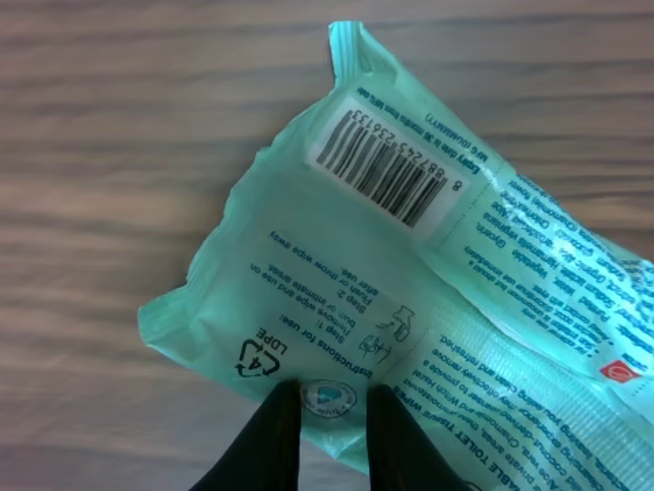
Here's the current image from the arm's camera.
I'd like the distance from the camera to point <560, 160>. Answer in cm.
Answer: Around 10.3 cm
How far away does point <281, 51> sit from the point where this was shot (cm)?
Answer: Around 10.2 cm
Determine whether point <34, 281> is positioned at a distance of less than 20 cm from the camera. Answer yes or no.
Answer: Yes
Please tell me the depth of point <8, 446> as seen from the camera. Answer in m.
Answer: Around 0.119 m
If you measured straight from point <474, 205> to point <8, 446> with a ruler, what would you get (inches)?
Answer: Around 5.3 in
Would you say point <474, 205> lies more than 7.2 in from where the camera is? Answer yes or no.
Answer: No
